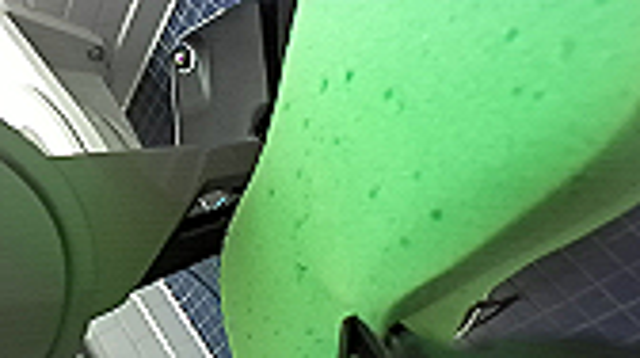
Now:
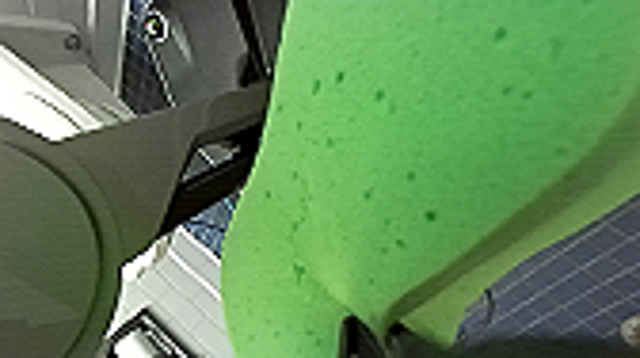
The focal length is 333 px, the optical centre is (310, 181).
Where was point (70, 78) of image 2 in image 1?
[82, 84]
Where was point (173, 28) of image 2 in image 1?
[199, 63]
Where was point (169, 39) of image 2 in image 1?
[192, 74]
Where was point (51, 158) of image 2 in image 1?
[36, 171]
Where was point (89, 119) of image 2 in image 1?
[88, 129]
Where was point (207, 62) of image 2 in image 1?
[224, 103]
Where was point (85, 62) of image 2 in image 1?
[101, 74]
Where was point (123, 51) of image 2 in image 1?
[142, 74]
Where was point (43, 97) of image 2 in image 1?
[46, 94]
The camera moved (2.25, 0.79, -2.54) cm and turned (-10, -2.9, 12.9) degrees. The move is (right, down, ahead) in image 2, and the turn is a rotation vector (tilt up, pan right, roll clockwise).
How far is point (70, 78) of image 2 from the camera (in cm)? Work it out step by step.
Match in image 1: (82, 84)
Lens distortion: small
Without the rotation = (82, 84) rotated by (10, 2.9, -12.9) degrees = (72, 77)
Shift in x = 72 - 70 = 2 px, too small to triangulate
Depth by eye: about 93.3 cm
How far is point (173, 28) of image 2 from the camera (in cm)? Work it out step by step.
Match in image 1: (199, 63)
Lens distortion: small
Without the rotation = (199, 63) rotated by (10, 2.9, -12.9) degrees = (178, 25)
Shift in x = 178 - 173 = 5 px, too small to triangulate
Depth by eye: about 61.8 cm
